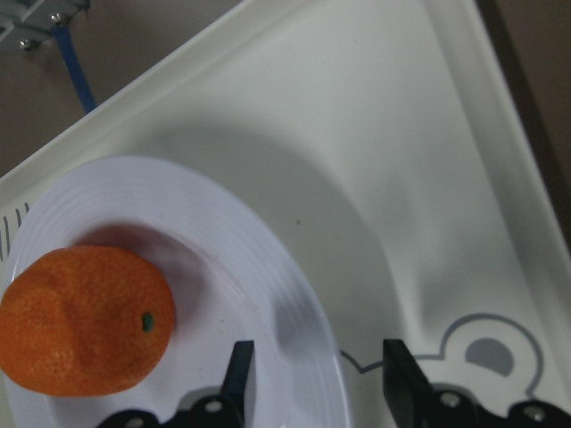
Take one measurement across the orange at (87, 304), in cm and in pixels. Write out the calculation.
Physical size ~ 6.8 cm
Endpoints: (87, 245), (87, 395)
Size in pixels = 395 - 245 = 150 px
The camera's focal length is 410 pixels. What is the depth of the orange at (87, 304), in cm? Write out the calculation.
Distance from the camera = focal length * physical size / size in pixels = 410 * 6.8 / 150 = 18.6 cm
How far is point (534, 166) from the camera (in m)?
0.146
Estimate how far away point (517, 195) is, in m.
0.147
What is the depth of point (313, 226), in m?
0.186
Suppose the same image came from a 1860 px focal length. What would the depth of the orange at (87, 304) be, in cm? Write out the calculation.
Distance from the camera = focal length * physical size / size in pixels = 1860 * 6.8 / 150 = 84.3 cm
